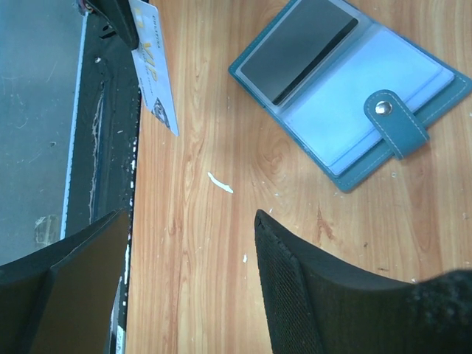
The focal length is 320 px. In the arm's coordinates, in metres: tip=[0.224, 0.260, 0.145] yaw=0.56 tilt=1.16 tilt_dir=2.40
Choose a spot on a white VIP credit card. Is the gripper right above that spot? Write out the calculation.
White VIP credit card: at (147, 54)
Going straight down, the gripper lands at: (278, 229)
Error right in the picture ≈ -0.039 m
Error up in the picture ≈ 0.105 m
Picture right, in the arm's axes = (cos(yaw), sin(yaw)) = (cos(0.56), sin(0.56)) = (0.847, 0.531)
Picture up, in the arm's axes = (-sin(yaw), cos(yaw)) = (-0.531, 0.847)
Move = error right × picture right + error up × picture up = -0.039 × (0.847, 0.531) + 0.105 × (-0.531, 0.847) = (-0.089, 0.068) m
Target = tip + move = (0.224, 0.260) + (-0.089, 0.068) = (0.135, 0.328) m
Distance to move = √((-0.089)² + 0.068²) = 0.112 m
Lined up (within 0.02 m)? 0.112 ≥ 0.02, so no
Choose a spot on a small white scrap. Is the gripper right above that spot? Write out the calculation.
Small white scrap: at (222, 186)
Going straight down, the gripper lands at: (278, 229)
Error right in the picture ≈ -0.051 m
Error up in the picture ≈ 0.040 m
Picture right, in the arm's axes = (cos(yaw), sin(yaw)) = (cos(0.56), sin(0.56)) = (0.847, 0.531)
Picture up, in the arm's axes = (-sin(yaw), cos(yaw)) = (-0.531, 0.847)
Move = error right × picture right + error up × picture up = -0.051 × (0.847, 0.531) + 0.040 × (-0.531, 0.847) = (-0.064, 0.007) m
Target = tip + move = (0.224, 0.260) + (-0.064, 0.007) = (0.160, 0.267) m
Distance to move = √((-0.064)² + 0.007²) = 0.064 m
Lined up (within 0.02 m)? 0.064 ≥ 0.02, so no
